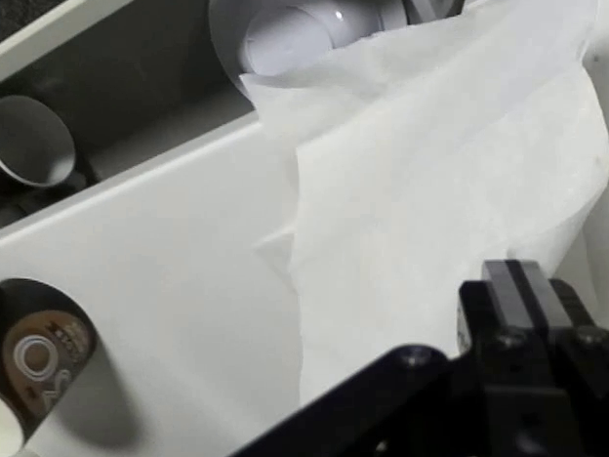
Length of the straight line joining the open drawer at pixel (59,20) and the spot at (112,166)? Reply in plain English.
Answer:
Measured point to point, the open drawer at pixel (59,20) and the spot at (112,166) are 24.2 cm apart.
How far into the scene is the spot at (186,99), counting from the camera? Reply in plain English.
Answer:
The spot at (186,99) appears at a camera distance of 61.2 cm.
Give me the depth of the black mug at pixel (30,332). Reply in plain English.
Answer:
Looking through the camera, the black mug at pixel (30,332) is about 46.7 cm away.
